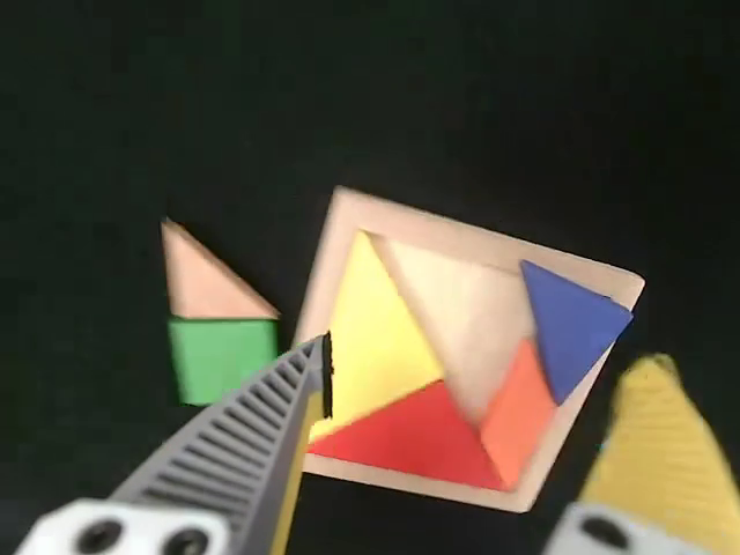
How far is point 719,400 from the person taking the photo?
0.751ft

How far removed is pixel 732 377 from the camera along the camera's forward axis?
22.4cm

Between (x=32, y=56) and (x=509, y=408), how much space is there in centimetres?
21.3

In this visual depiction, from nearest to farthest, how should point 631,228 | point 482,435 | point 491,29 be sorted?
point 491,29
point 631,228
point 482,435

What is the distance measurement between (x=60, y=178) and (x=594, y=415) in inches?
9.02

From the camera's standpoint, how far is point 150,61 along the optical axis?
166mm

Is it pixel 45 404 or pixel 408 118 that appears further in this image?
pixel 45 404

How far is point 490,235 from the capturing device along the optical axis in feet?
0.63

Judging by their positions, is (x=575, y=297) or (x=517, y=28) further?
(x=575, y=297)

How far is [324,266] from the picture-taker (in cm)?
18.9

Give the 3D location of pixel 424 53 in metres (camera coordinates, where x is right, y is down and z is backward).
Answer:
(0.021, -0.069, -0.168)

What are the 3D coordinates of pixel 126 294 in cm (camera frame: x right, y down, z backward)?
(-8.6, 0.9, -19.7)

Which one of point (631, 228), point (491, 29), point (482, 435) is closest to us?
point (491, 29)

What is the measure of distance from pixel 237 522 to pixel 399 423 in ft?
0.50

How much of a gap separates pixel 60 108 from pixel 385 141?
0.348 ft

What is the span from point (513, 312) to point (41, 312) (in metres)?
0.18

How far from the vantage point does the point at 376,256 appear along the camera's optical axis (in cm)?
19.0

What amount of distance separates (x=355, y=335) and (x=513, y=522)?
129 mm

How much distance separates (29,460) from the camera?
0.733 feet

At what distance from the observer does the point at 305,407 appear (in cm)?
10.5

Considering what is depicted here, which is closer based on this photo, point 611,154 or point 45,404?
point 611,154

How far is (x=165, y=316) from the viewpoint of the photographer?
0.20m

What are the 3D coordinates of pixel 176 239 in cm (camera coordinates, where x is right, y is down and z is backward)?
(-6.4, -1.1, -18.6)
